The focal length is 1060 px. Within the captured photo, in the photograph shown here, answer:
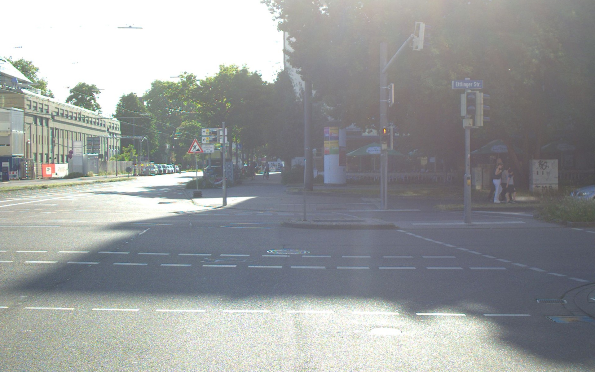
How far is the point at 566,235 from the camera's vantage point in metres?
22.4

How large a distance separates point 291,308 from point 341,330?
155 centimetres

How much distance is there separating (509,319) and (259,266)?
5.92 m

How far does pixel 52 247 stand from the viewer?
63.5ft

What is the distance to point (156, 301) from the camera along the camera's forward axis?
40.2 ft

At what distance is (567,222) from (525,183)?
27308mm

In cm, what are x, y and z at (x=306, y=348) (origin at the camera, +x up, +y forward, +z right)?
(-143, 916, 9)

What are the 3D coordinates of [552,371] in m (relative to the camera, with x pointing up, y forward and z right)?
(-1.49, 8.40, 2.03)

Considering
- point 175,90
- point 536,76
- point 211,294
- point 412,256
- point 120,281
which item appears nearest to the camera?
point 211,294

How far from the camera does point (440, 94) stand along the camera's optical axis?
4472cm

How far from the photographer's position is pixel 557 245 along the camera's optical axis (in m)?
20.3

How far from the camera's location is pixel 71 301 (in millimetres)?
12256

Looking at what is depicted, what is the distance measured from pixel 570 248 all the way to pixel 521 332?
9.83m

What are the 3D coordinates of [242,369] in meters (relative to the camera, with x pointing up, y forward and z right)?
(-1.44, 8.23, -0.41)

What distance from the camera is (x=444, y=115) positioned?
4866cm

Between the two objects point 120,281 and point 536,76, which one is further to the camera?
point 536,76

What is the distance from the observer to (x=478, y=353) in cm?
929

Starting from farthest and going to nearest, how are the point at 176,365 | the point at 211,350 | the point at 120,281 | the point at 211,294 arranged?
1. the point at 120,281
2. the point at 211,294
3. the point at 211,350
4. the point at 176,365

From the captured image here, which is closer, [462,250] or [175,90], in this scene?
[462,250]

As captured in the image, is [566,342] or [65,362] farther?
[566,342]

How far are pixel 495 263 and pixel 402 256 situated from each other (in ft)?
5.87

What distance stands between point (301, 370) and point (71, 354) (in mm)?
1978

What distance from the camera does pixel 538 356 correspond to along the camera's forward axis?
9.16 metres
